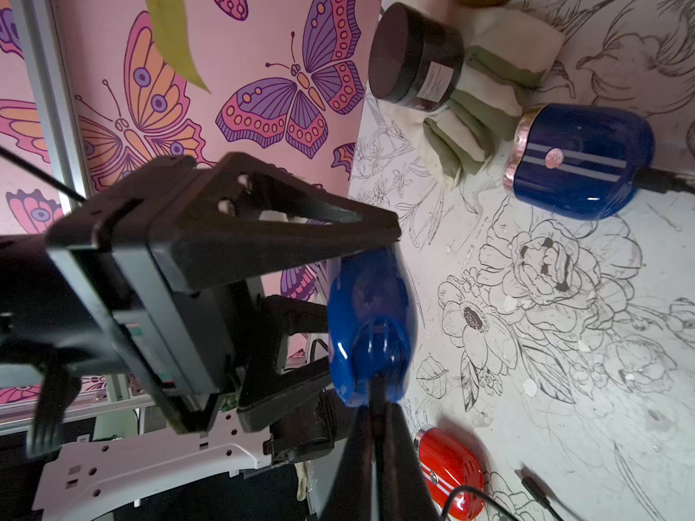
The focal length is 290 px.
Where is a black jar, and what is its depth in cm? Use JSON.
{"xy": [417, 53], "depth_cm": 23.7}
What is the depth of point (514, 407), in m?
0.23
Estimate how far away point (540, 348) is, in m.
0.21
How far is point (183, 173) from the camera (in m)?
0.11
